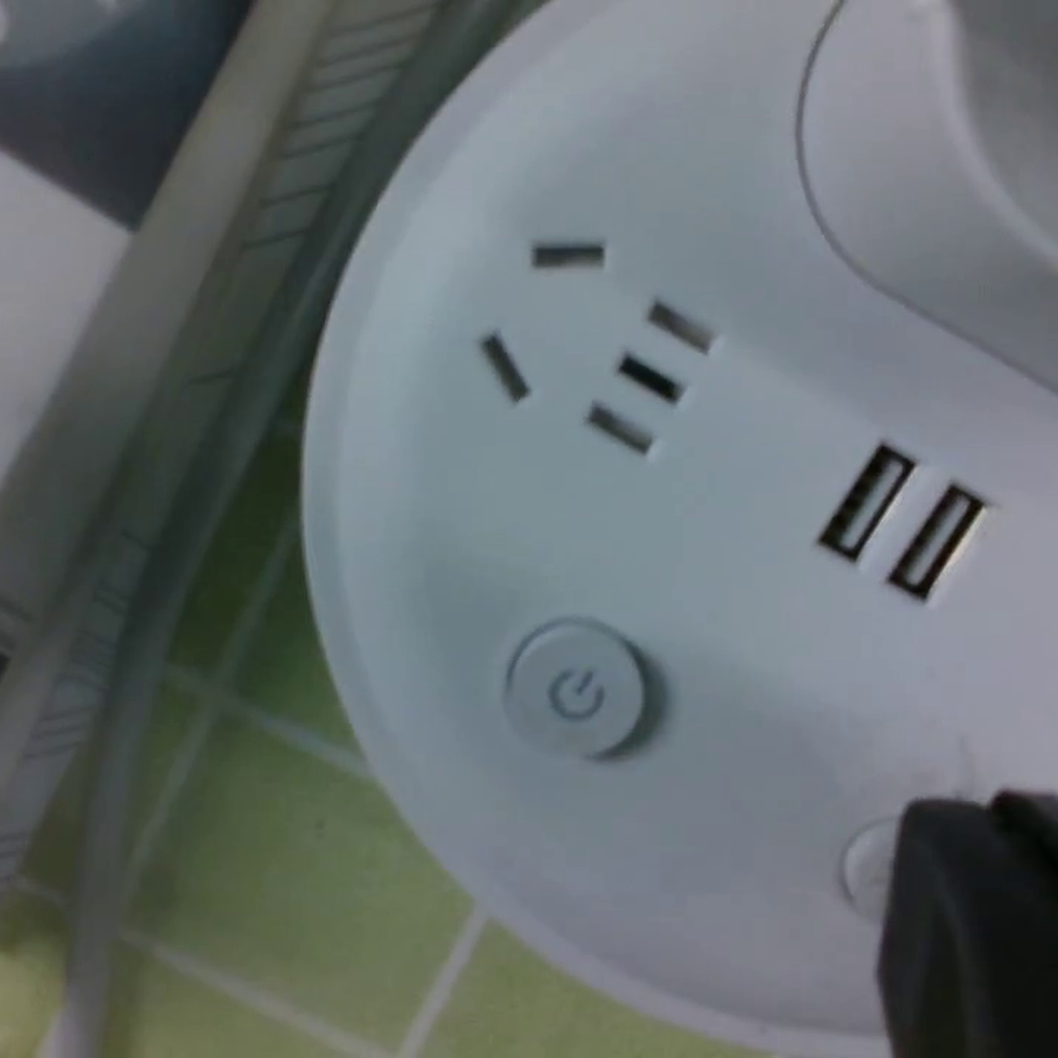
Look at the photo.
1. Give me the range from the camera to the blue-lit power button. Use inches. Roughly is fine.
6 inches
